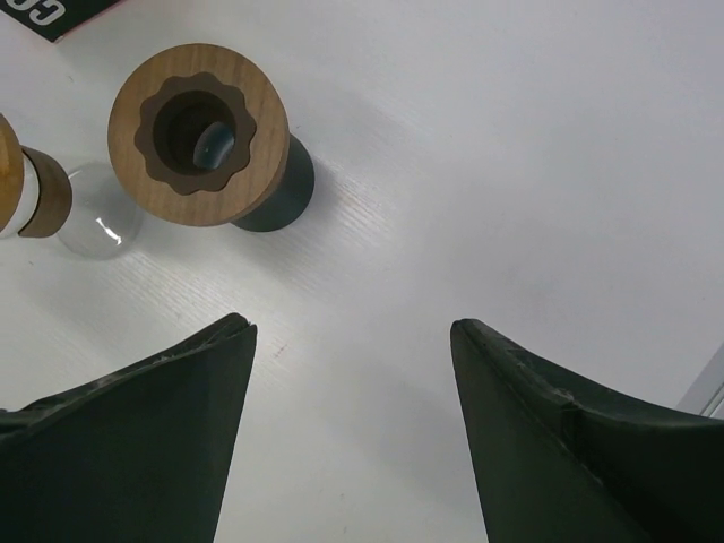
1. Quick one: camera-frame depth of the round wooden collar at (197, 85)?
Its depth is about 9.4 inches.
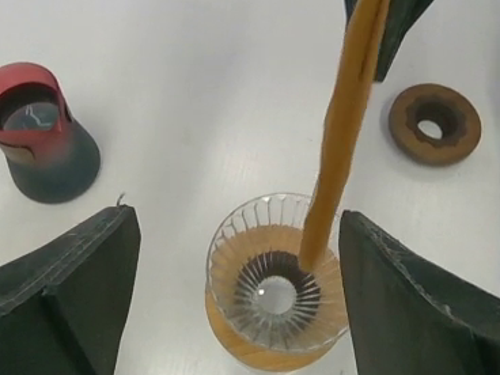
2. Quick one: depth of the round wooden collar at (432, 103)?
Its depth is about 23.4 inches.
